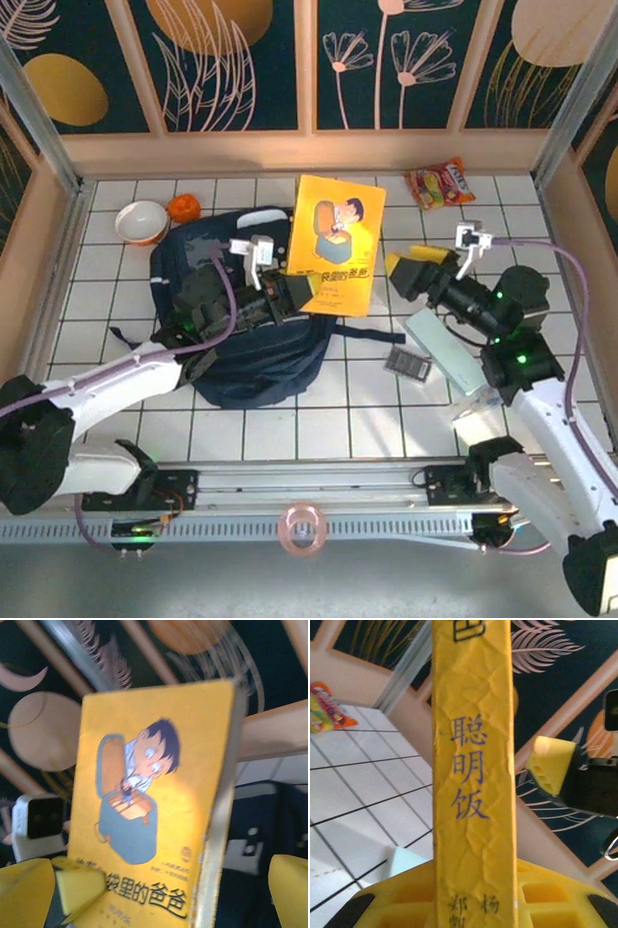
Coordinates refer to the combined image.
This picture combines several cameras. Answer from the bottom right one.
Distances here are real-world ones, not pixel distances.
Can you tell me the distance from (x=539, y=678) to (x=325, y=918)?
0.649 metres

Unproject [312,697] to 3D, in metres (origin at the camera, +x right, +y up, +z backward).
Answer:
(-0.309, 0.157, -0.527)

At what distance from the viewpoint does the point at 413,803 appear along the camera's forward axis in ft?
1.822

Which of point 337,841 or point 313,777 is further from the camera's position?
point 313,777

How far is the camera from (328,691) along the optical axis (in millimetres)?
600

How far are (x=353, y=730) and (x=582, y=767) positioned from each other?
0.519 meters

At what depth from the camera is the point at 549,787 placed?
0.246m

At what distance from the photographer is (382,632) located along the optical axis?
2.069ft

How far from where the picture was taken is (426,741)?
0.785 meters

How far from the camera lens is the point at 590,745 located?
0.612 metres

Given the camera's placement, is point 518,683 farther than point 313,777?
Yes

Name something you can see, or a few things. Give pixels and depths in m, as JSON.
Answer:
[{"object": "book", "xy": [473, 780], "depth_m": 0.051}]

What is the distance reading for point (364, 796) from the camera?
473 mm

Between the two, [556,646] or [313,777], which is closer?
[313,777]

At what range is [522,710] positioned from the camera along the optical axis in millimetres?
675

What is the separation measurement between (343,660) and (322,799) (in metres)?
0.377

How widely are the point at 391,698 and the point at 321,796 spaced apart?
47.9cm

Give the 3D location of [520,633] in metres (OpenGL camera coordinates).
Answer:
(0.148, 0.367, -0.654)
